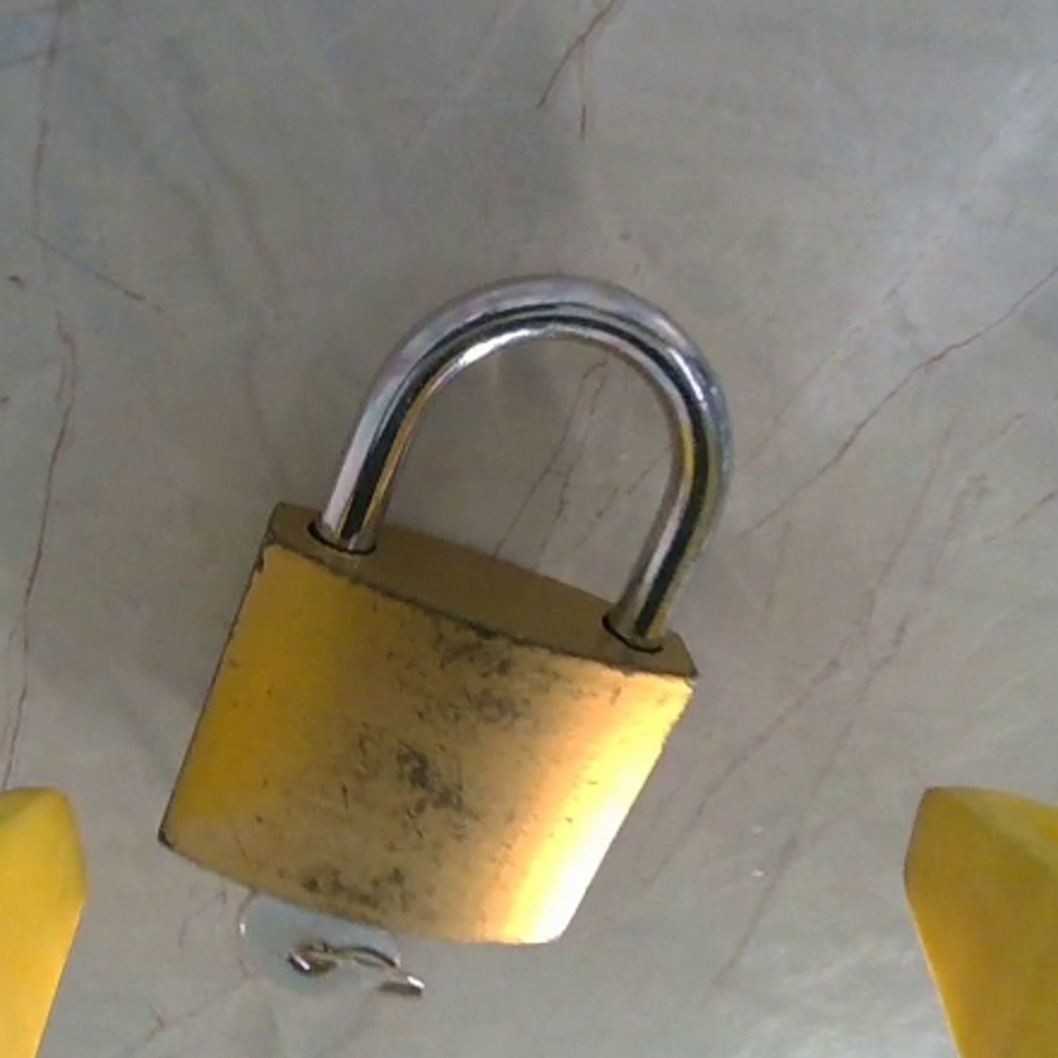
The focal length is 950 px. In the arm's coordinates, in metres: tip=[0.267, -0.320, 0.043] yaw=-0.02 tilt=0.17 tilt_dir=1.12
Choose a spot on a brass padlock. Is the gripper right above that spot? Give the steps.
Brass padlock: at (435, 723)
Where the gripper would land: (493, 820)
Error right in the picture ~ -0.005 m
Error up in the picture ~ 0.012 m
Picture right, in the arm's axes = (cos(yaw), sin(yaw)) = (cos(-0.02), sin(-0.02)) = (1.000, -0.020)
Picture up, in the arm's axes = (-sin(yaw), cos(yaw)) = (0.020, 1.000)
Move = error right * picture right + error up * picture up = -0.005 * (1.000, -0.020) + 0.012 * (0.020, 1.000) = (-0.005, 0.012) m
New position = tip + move = (0.267, -0.320) + (-0.005, 0.012) = (0.262, -0.308) m
Length of the move = sqrt((-0.005)**2 + 0.012**2) = 0.013 m
Lined up (within 0.02 m)? 0.013 < 0.02, so yes
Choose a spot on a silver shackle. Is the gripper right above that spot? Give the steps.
Silver shackle: at (497, 315)
Where the gripper would land: (493, 820)
Error right in the picture ~ 0.002 m
Error up in the picture ~ 0.049 m
Picture right, in the arm's axes = (cos(yaw), sin(yaw)) = (cos(-0.02), sin(-0.02)) = (1.000, -0.020)
Picture up, in the arm's axes = (-sin(yaw), cos(yaw)) = (0.020, 1.000)
Move = error right * picture right + error up * picture up = 0.002 * (1.000, -0.020) + 0.049 * (0.020, 1.000) = (0.003, 0.049) m
New position = tip + move = (0.267, -0.320) + (0.003, 0.049) = (0.270, -0.271) m
Length of the move = sqrt(0.003**2 + 0.049**2) = 0.049 m
Lined up (within 0.02 m)? 0.049 >= 0.02, so no
